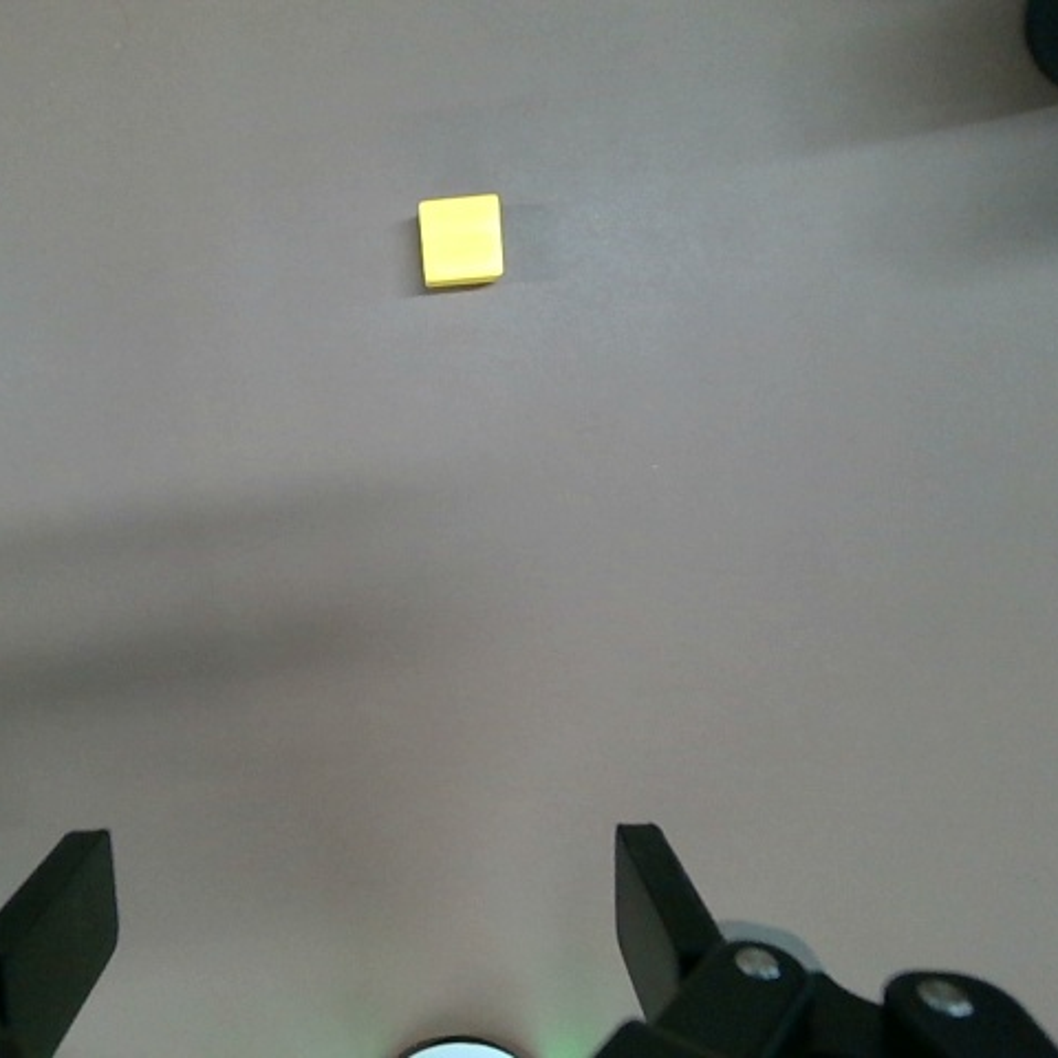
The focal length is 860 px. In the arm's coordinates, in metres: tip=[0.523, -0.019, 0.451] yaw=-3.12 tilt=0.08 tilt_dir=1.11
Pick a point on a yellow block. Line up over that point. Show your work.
Yellow block: pixel (463, 252)
Going straight down, the gripper lands at: (423, 498)
Offset right in the picture ~ 0.028 m
Offset up in the picture ~ 0.160 m
Picture right, in the arm's axes = (cos(yaw), sin(yaw)) = (cos(-3.12), sin(-3.12)) = (-1.000, -0.022)
Picture up, in the arm's axes = (-sin(yaw), cos(yaw)) = (0.022, -1.000)
Move = offset right * picture right + offset up * picture up = 0.028 * (-1.000, -0.022) + 0.160 * (0.022, -1.000) = (-0.024, -0.161) m
Target = tip + move = (0.523, -0.019) + (-0.024, -0.161) = (0.499, -0.180) m
Length of the move = sqrt((-0.024)**2 + (-0.161)**2) = 0.163 m
Lined up before moving (within 0.02 m)? 0.163 >= 0.02, so no
